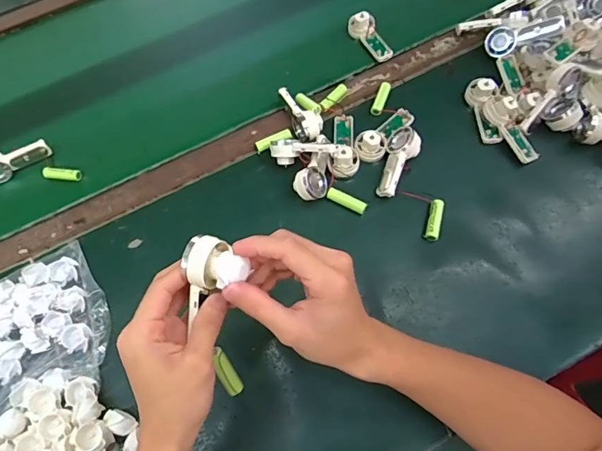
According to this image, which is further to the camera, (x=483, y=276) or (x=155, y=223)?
(x=155, y=223)

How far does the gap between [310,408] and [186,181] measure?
1.054 ft

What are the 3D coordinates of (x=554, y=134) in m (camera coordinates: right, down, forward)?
(0.319, -0.116, 0.561)

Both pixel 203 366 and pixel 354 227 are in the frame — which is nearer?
pixel 203 366

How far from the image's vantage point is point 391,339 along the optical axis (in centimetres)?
36.1

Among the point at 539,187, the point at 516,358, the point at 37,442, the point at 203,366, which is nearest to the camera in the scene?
the point at 203,366

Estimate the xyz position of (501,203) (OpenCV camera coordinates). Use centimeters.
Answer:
(24.1, -2.7, 53.4)

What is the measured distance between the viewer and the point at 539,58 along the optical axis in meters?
0.559

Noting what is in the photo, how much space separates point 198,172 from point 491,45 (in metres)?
0.448

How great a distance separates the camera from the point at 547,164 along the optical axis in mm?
544

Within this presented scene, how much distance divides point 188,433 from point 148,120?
802 mm

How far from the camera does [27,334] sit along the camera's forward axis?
45.5 centimetres

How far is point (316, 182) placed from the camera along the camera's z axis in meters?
0.533

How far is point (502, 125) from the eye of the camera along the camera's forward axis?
0.558 m

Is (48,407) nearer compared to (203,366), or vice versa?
(203,366)

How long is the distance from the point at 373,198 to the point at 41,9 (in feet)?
2.329

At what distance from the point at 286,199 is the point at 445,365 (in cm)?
27.0

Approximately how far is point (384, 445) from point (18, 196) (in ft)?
1.881

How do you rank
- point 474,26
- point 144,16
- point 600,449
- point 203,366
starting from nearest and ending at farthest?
1. point 203,366
2. point 600,449
3. point 474,26
4. point 144,16

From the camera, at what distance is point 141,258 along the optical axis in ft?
1.718

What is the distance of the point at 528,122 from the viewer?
55.8 cm

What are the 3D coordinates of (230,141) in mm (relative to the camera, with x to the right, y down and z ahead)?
(-96, -114, 584)

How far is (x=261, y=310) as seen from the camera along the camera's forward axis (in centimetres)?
31.3
